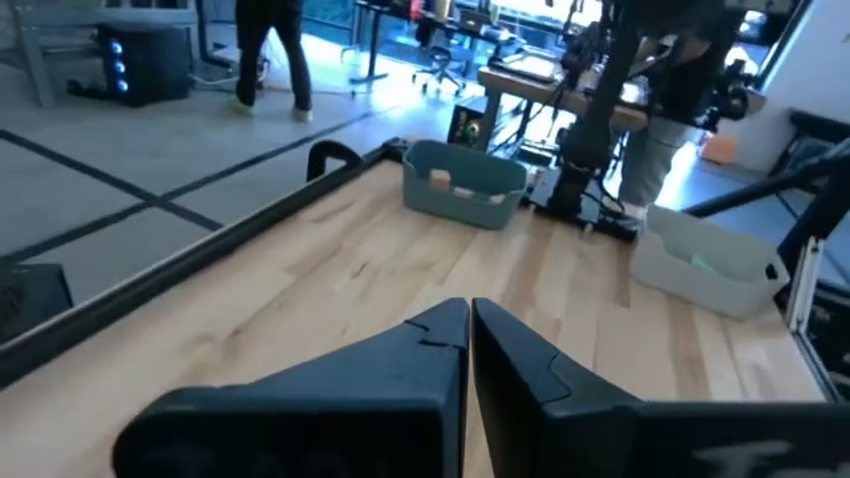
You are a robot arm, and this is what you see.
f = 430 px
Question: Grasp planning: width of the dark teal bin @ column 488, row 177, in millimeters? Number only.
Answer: 186

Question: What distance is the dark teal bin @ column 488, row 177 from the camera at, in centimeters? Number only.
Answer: 77.8

